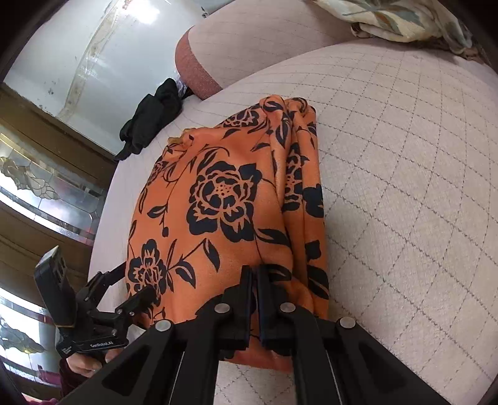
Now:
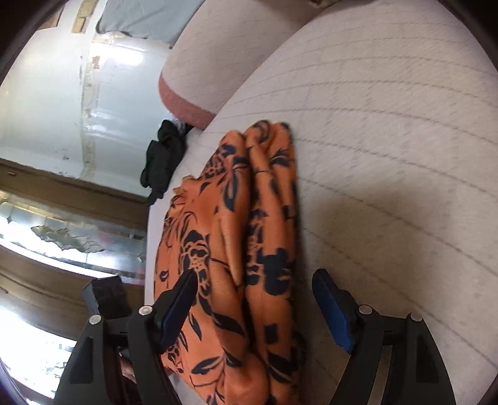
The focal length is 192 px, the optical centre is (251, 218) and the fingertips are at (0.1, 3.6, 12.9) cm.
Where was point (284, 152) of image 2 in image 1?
[314, 125]
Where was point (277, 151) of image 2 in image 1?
[309, 123]
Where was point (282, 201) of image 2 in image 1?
[315, 156]
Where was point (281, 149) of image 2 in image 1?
[312, 122]
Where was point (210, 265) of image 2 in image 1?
[251, 188]
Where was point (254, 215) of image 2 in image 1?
[291, 159]
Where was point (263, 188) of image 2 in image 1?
[304, 141]
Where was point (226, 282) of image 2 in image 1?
[275, 201]
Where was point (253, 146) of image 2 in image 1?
[296, 111]
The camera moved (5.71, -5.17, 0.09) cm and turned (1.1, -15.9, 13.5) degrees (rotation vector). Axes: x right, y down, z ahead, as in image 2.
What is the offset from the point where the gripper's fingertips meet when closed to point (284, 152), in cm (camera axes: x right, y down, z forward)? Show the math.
Same point in image 1: (314, 125)
Lens distortion: noticeable, but triangulation still works here
Without the rotation = (314, 125) rotated by (-1.1, 15.9, -13.5) degrees = (351, 98)
Parallax in x = 351 − 284 = 67 px
Pixels from centre = 351 − 251 = 100 px
Depth = (focal length × move right − pixels from centre × move ahead) ÷ parallax = (192 × 5.71 − 100 × 0.09) ÷ 67 = (1096.32 − 9) ÷ 67 = 1087.32 ÷ 67 = 16.2 cm
Right of the camera ≈ 3.0 cm
Down from the camera ≈ -6.0 cm
From the fingertips = (right, down, depth) − fingertips = (3.0, -6.0, 16.2) − (0.1, 3.6, 12.9) = (2.9, -9.6, 3.3) cm
Would closing now pinch that exact spot? no
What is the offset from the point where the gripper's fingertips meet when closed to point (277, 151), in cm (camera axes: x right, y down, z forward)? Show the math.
Same point in image 1: (309, 123)
Lens distortion: noticeable, but triangulation still works here
Without the rotation = (309, 123) rotated by (-1.1, 15.9, -13.5) degrees = (345, 98)
Parallax in x = 345 − 277 = 68 px
Pixels from centre = 345 − 251 = 94 px
Depth = (focal length × move right − pixels from centre × move ahead) ÷ parallax = (192 × 5.71 − 94 × 0.09) ÷ 68 = (1096.32 − 8.46) ÷ 68 = 1087.86 ÷ 68 = 16.0 cm
Right of the camera ≈ 2.2 cm
Down from the camera ≈ -5.9 cm
From the fingertips = (right, down, depth) − fingertips = (2.2, -5.9, 16.0) − (0.1, 3.6, 12.9) = (2.1, -9.5, 3.1) cm
Would closing now pinch that exact spot? no
